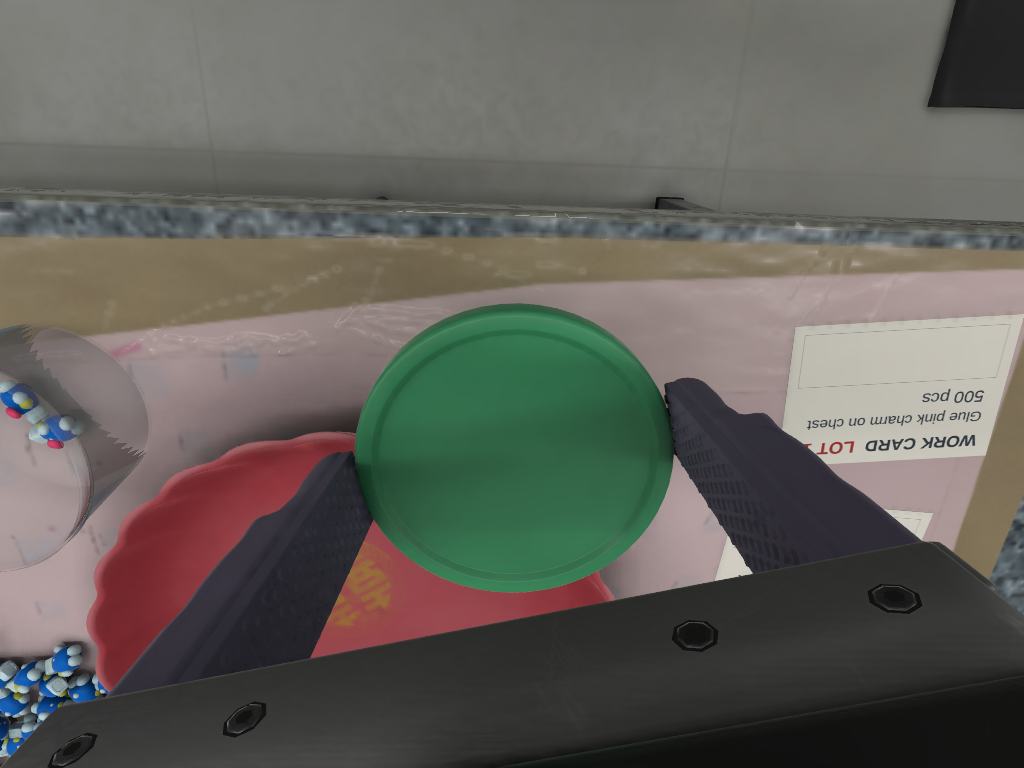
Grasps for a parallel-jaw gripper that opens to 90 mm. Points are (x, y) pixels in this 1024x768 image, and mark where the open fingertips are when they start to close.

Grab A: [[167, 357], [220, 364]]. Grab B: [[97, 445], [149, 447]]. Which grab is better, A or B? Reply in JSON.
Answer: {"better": "B", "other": "misses"}

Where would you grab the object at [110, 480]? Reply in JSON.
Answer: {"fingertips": [[90, 442], [158, 448]]}

